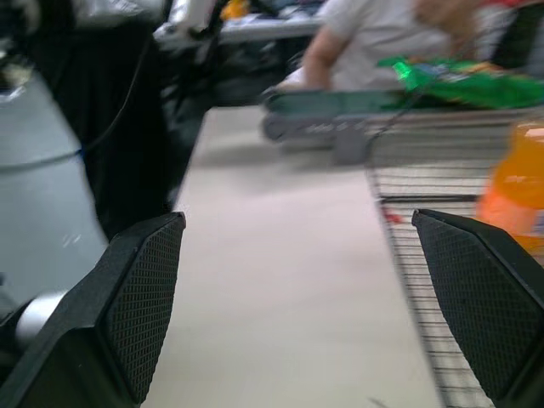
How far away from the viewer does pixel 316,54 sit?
33.7 in
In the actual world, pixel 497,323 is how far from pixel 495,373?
0.4 in
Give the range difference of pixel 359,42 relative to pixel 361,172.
15.4 in
